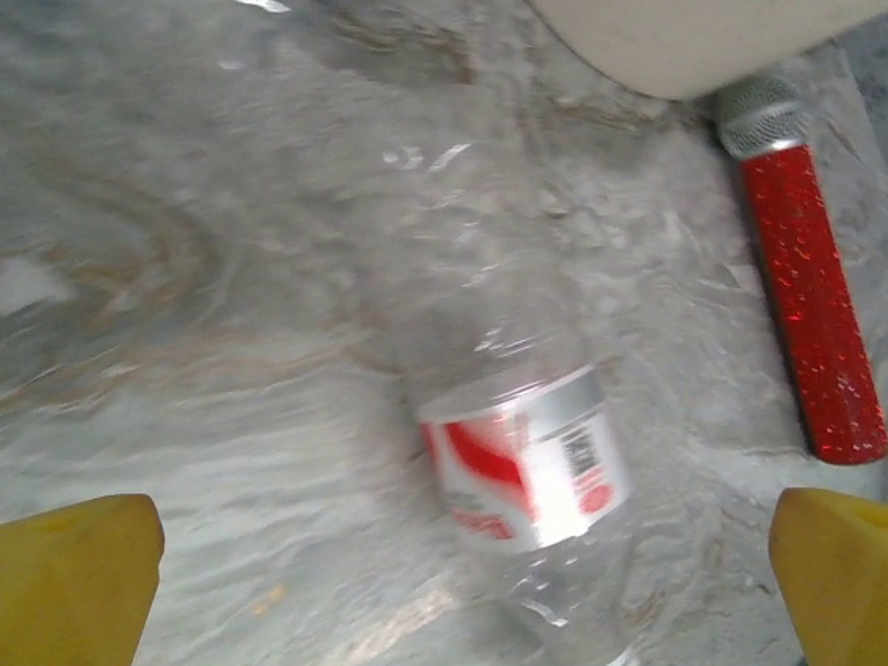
> Is the gripper situated to the left of the red-and-white label? Answer yes or no.
yes
> Does the gripper undershoot the red-and-white label with its fingertips when it advances 20 cm in its pointing direction? Answer yes or no.
no
